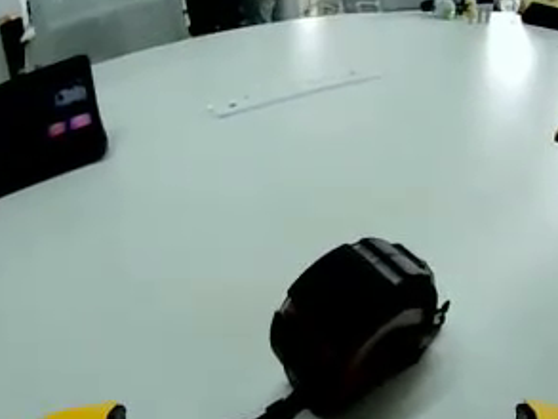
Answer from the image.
The range from the camera to the surface at (x=454, y=355) is nine inches.
The surface at (x=545, y=195) and the surface at (x=543, y=159) are three inches apart.
Given the surface at (x=543, y=159) and the surface at (x=250, y=250), the farther one from the lens is the surface at (x=543, y=159).
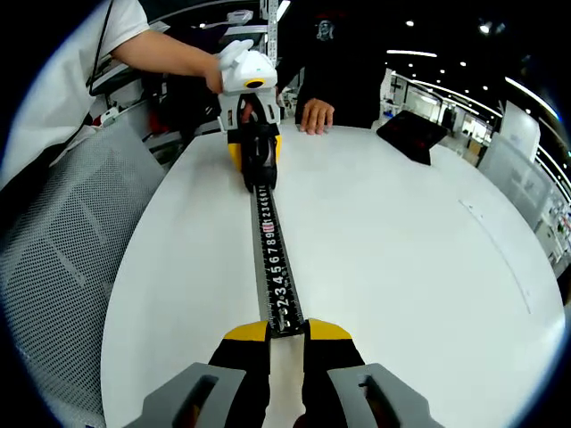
The range from the camera to the surface at (x=184, y=250) is seven inches.
The surface at (x=208, y=268) and the surface at (x=341, y=242) are five inches apart.
Given the surface at (x=208, y=268) and the surface at (x=293, y=347), the farther one from the lens is the surface at (x=208, y=268).
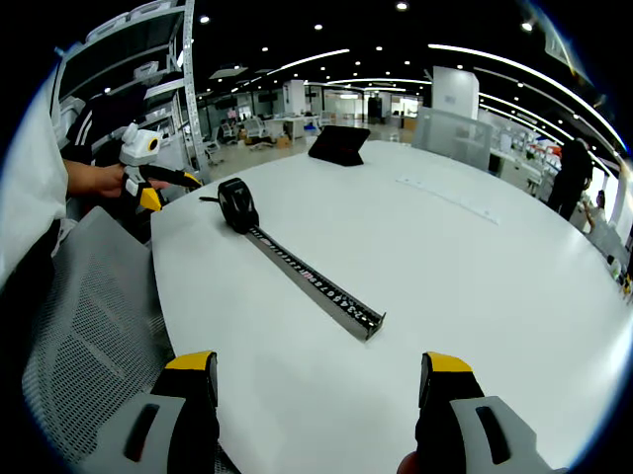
The range from the camera to the surface at (x=390, y=354) is seven inches.
The surface at (x=381, y=247) and the surface at (x=286, y=304) are six inches apart.
Given the surface at (x=403, y=186) and the surface at (x=413, y=311), the farther one from the lens is the surface at (x=403, y=186).
